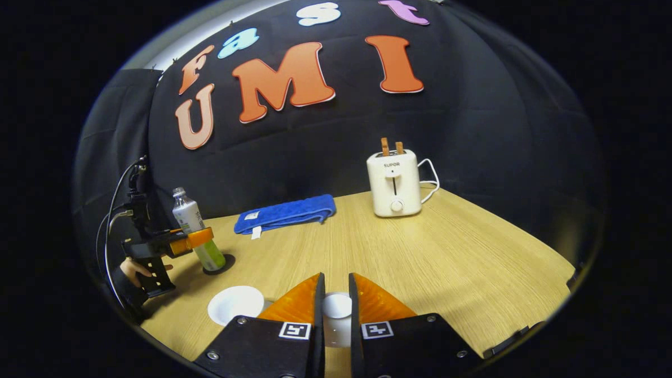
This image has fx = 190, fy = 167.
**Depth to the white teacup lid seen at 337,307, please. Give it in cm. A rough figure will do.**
Somewhere near 10 centimetres.

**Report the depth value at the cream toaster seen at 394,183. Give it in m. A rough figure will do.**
0.40 metres from the camera.

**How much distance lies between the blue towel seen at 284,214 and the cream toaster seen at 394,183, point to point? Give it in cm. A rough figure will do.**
That's roughly 35 centimetres.

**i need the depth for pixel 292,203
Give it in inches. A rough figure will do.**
About 25 inches from the camera.

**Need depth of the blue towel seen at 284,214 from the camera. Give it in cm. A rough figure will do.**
Around 56 centimetres.

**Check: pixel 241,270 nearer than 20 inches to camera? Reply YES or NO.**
YES

